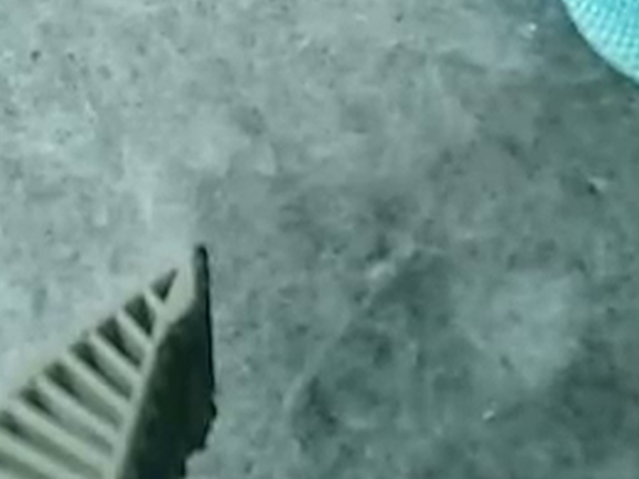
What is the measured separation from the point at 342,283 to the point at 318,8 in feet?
0.136

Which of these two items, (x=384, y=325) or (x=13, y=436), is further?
(x=384, y=325)

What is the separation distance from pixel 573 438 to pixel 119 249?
68 mm

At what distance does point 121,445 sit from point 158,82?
0.257 feet

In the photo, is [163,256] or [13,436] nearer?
[13,436]

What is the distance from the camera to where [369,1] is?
164mm

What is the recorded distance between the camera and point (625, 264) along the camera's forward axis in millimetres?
153

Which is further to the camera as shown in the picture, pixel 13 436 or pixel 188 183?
pixel 188 183

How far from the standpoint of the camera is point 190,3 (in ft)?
0.547

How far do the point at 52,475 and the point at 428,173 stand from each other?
78mm

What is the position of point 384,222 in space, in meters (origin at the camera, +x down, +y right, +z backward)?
(-0.002, 0.009, -0.158)

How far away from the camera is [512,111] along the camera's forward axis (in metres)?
0.158

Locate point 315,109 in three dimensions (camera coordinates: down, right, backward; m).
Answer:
(-0.019, -0.001, -0.162)

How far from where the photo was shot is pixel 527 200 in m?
0.156

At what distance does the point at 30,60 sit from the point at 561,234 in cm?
8.3

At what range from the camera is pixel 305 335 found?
0.515ft

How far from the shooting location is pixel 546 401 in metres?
0.152

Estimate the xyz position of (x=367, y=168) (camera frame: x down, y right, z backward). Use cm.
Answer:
(-1.0, 0.7, -16.0)

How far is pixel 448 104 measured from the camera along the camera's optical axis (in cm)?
16.0

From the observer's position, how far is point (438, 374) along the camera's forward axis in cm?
15.4
